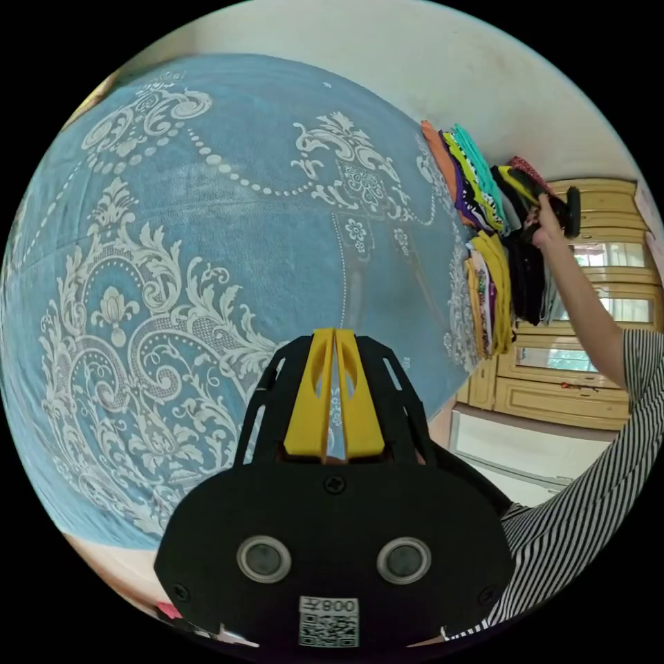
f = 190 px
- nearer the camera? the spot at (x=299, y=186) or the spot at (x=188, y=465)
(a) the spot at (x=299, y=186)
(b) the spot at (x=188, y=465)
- (b) the spot at (x=188, y=465)
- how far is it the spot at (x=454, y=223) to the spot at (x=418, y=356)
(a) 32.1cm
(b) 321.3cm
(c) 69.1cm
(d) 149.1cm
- (c) 69.1cm
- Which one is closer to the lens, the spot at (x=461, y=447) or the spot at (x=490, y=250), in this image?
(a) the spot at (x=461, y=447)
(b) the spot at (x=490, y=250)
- (b) the spot at (x=490, y=250)
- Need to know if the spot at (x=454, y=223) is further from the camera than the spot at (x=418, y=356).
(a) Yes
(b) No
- (a) Yes
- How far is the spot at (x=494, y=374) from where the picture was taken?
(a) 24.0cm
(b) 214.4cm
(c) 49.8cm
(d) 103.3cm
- (b) 214.4cm
